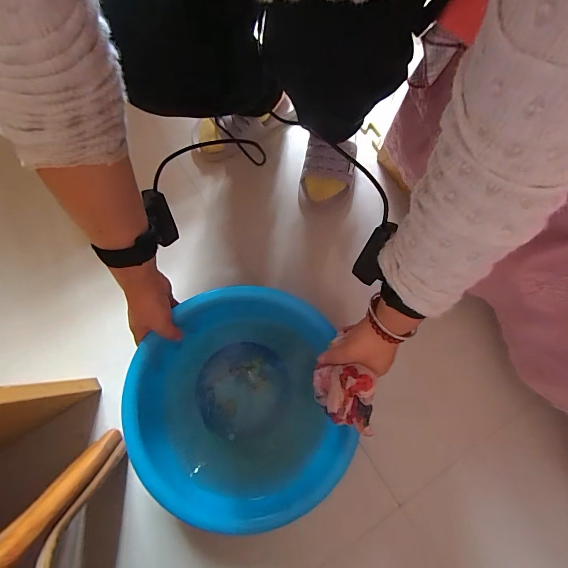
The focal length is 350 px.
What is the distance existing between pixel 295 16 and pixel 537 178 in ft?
1.776

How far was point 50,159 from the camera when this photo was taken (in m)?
0.283

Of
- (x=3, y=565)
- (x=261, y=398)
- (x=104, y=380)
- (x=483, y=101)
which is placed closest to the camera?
(x=483, y=101)

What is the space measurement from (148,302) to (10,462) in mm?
428

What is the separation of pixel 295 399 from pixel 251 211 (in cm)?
37.1

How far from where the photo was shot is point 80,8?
22.4cm

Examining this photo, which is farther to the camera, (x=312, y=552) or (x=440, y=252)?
(x=312, y=552)

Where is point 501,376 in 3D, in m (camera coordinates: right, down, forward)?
(0.425, 0.181, 0.681)

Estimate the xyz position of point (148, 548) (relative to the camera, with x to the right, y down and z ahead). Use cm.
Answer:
(-22.0, 43.1, 56.8)

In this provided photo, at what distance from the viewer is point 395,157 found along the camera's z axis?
65.8 centimetres

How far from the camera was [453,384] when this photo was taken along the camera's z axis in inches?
28.47

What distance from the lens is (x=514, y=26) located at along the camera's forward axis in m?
0.168

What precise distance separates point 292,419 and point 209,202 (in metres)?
0.446

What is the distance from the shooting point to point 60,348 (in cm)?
62.5

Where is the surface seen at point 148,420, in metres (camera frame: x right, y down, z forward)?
(-0.191, 0.193, 0.492)

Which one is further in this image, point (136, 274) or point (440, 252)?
point (136, 274)

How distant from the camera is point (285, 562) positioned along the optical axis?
62.9 cm

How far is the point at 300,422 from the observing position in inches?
21.51

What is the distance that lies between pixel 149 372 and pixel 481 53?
0.502 meters

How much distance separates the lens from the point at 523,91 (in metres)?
0.182

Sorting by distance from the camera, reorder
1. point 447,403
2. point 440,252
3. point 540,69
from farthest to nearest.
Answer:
point 447,403 > point 440,252 > point 540,69

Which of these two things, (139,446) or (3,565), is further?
(139,446)

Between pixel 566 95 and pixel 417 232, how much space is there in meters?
0.140
